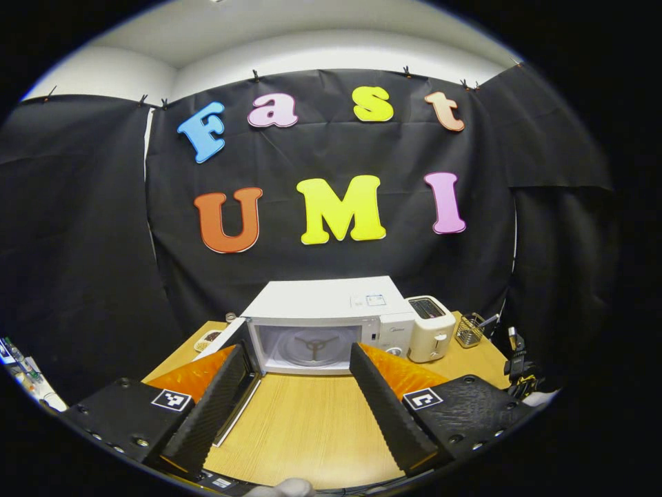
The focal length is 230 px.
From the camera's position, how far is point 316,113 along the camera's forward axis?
0.770 meters

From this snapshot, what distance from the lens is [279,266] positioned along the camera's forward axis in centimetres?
85.1

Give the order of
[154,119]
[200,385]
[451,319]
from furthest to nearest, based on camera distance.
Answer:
[154,119] > [451,319] > [200,385]

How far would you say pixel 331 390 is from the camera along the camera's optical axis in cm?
45.3

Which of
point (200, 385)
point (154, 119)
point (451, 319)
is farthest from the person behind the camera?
point (154, 119)

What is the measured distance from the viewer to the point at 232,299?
0.840m

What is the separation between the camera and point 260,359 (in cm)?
49.6

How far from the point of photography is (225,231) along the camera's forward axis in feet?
2.671

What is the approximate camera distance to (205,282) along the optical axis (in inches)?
32.31

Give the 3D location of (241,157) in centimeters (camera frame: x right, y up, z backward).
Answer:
(-35.4, 42.9, -78.3)

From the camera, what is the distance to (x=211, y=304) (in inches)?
32.97

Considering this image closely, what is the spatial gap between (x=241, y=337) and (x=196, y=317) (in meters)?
0.620

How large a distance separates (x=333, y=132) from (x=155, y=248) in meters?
0.964

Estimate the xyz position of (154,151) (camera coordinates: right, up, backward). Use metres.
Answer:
(-0.806, 0.539, -0.694)

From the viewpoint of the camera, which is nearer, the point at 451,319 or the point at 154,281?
the point at 451,319

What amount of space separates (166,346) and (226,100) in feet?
4.453

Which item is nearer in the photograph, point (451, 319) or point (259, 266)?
point (451, 319)

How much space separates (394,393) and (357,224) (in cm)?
80.2

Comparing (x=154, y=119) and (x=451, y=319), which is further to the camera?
(x=154, y=119)

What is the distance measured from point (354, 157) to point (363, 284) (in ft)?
1.850

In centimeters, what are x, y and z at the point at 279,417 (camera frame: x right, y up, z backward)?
(-9.8, -43.7, -35.2)

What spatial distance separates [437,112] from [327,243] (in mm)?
881

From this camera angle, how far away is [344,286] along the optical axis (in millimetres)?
628
